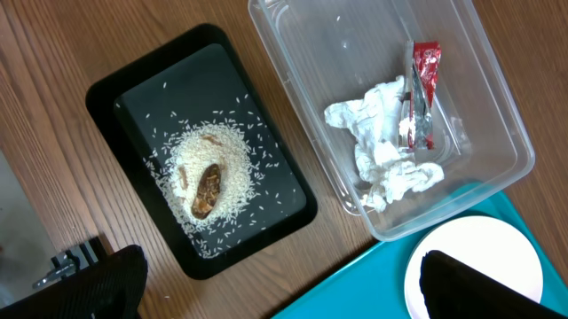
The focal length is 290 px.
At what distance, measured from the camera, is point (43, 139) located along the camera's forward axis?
0.37 m

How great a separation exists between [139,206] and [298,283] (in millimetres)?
239

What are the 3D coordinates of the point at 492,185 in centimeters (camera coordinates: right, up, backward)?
(21.7, -2.6, -30.0)

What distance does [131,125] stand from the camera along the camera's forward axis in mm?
371

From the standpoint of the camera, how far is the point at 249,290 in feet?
1.30

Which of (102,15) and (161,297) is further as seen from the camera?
(161,297)

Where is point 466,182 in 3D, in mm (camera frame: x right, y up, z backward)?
(239, -30, -377)

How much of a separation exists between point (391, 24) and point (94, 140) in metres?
0.42

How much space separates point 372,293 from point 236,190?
0.778ft

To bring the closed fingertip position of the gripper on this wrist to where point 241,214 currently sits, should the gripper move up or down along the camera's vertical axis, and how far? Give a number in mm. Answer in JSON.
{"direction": "down", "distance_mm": 39}

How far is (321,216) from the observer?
393 millimetres

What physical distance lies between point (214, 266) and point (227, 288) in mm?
39

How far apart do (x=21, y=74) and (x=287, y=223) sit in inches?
15.36

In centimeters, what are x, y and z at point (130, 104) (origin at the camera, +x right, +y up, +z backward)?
(-19.9, 7.3, -36.9)

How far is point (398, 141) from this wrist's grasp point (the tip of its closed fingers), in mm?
284

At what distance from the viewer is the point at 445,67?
0.36m

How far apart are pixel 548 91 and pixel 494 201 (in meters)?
0.17

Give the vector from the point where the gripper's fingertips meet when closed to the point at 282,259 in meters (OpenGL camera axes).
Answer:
(-0.002, -0.102, -0.300)

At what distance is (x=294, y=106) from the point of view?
0.38 meters

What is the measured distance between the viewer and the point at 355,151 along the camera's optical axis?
14.67 inches

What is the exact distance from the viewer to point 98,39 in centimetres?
36.3

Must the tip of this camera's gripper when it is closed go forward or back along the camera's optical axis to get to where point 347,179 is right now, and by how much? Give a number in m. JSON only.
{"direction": "forward", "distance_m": 0.251}

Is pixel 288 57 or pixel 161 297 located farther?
pixel 161 297

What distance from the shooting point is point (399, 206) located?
1.290ft
